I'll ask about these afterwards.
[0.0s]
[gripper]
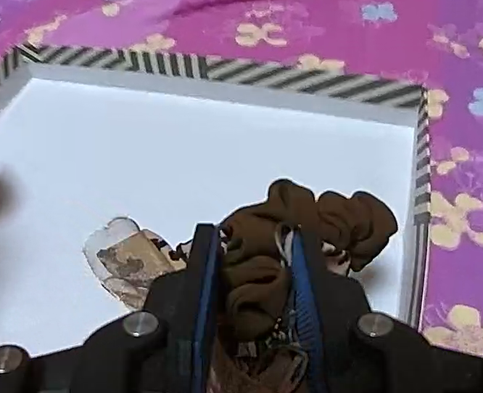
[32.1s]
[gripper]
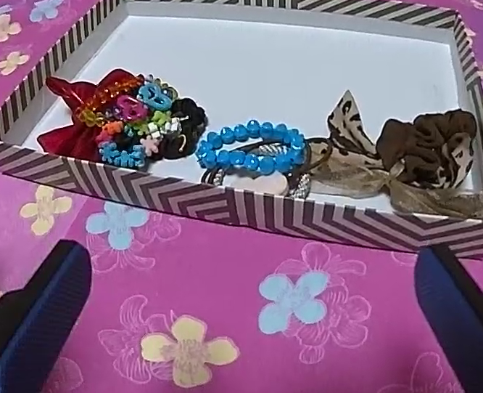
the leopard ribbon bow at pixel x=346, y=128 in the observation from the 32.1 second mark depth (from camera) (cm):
28
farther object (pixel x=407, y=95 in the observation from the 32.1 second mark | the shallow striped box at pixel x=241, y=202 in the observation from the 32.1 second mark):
pixel x=407, y=95 in the observation from the 32.1 second mark
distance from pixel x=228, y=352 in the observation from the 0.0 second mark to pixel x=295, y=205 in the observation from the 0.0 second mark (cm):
5
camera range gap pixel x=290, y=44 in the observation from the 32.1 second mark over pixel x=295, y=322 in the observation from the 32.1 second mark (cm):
14
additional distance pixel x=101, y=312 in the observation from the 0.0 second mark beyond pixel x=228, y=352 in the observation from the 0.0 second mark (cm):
11
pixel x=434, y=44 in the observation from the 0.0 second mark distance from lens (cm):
34
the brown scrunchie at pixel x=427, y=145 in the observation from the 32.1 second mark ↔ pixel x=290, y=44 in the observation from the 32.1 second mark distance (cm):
18
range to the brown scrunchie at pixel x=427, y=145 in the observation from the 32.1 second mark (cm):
23
